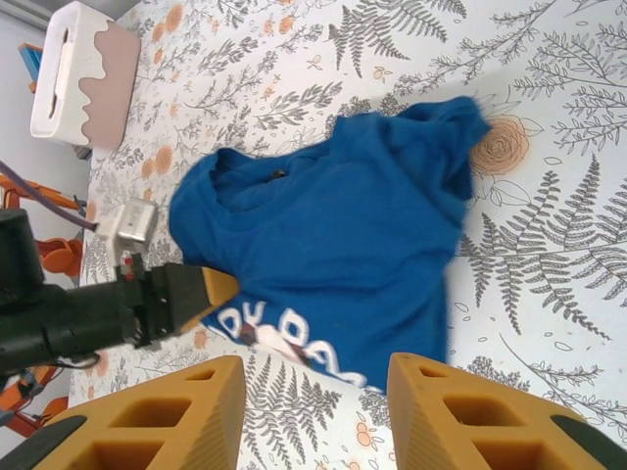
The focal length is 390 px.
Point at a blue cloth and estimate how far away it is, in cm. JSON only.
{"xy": [338, 247], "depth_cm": 25.9}
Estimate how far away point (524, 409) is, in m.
0.066
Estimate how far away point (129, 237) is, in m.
0.345
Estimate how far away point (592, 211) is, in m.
0.217
